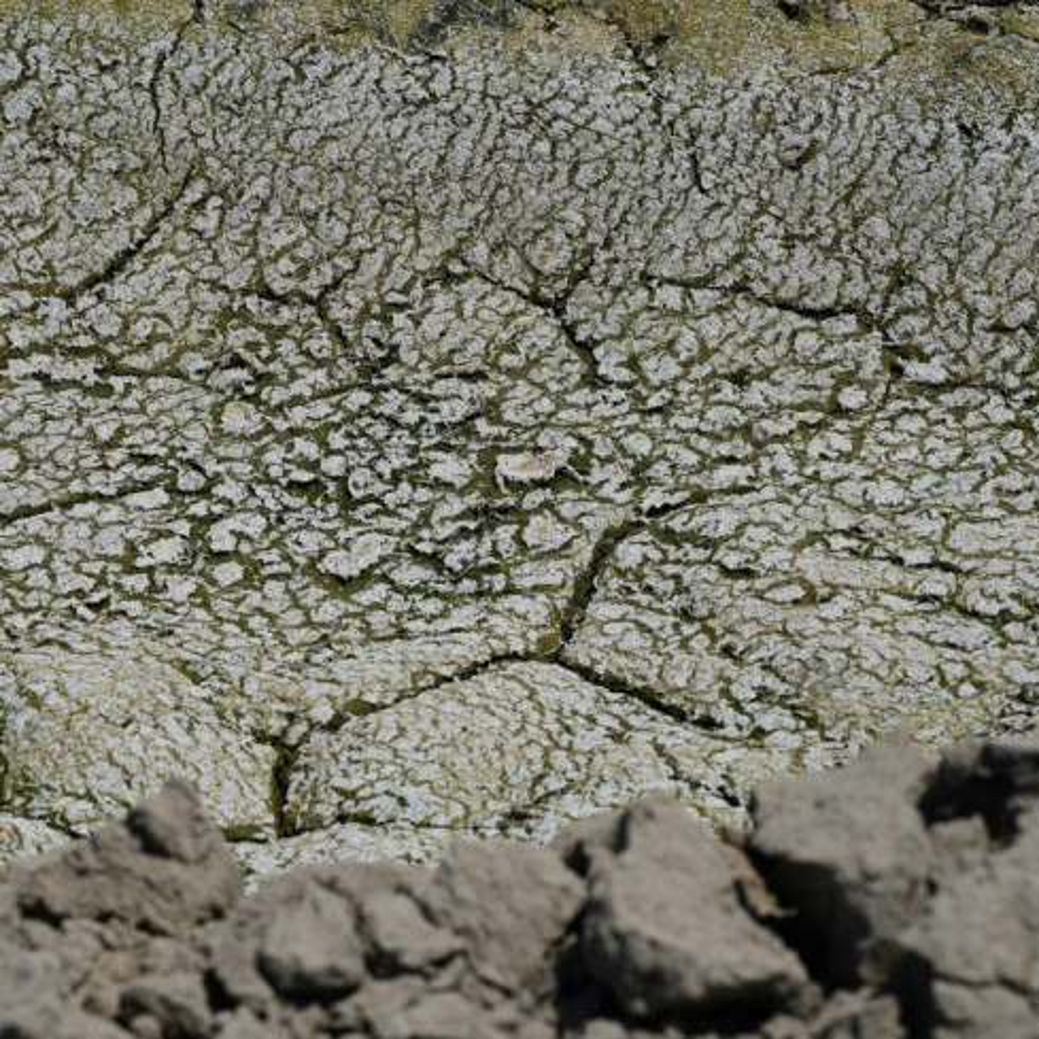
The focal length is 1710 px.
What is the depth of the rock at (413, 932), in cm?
367.6
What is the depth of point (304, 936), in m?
3.637
